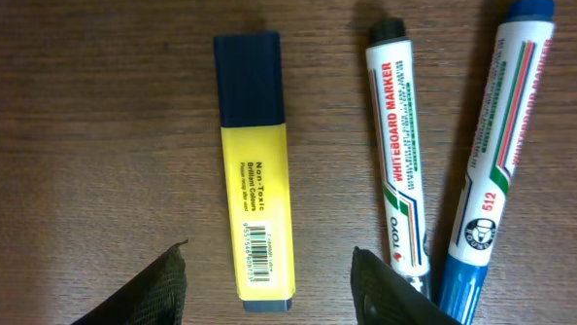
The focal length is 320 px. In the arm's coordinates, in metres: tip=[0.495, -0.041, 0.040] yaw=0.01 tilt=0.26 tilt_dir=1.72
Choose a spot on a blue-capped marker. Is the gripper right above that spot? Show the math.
Blue-capped marker: pixel (526, 28)
Where the gripper would land: (273, 223)
Error right in the image ≈ 0.088 m
Error up in the image ≈ 0.073 m
Image right, in the arm's axes = (cos(yaw), sin(yaw)) = (cos(0.01), sin(0.01)) = (1.000, 0.010)
Image up, in the arm's axes = (-sin(yaw), cos(yaw)) = (-0.010, 1.000)
Move = error right × image right + error up × image up = 0.088 × (1.000, 0.010) + 0.073 × (-0.010, 1.000) = (0.087, 0.074) m
Goal = tip + move = (0.495, -0.041) + (0.087, 0.074) = (0.582, 0.033) m
Distance to move = √(0.087² + 0.074²) = 0.114 m
Lined up (within 0.02 m)? 0.114 ≥ 0.02, so no
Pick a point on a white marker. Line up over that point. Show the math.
White marker: pixel (388, 53)
Where the gripper would land: (273, 223)
Error right in the image ≈ 0.041 m
Error up in the image ≈ 0.065 m
Image right, in the arm's axes = (cos(yaw), sin(yaw)) = (cos(0.01), sin(0.01)) = (1.000, 0.010)
Image up, in the arm's axes = (-sin(yaw), cos(yaw)) = (-0.010, 1.000)
Move = error right × image right + error up × image up = 0.041 × (1.000, 0.010) + 0.065 × (-0.010, 1.000) = (0.040, 0.065) m
Goal = tip + move = (0.495, -0.041) + (0.040, 0.065) = (0.535, 0.024) m
Distance to move = √(0.040² + 0.065²) = 0.076 m
Lined up already (within 0.02 m)? 0.076 ≥ 0.02, so no
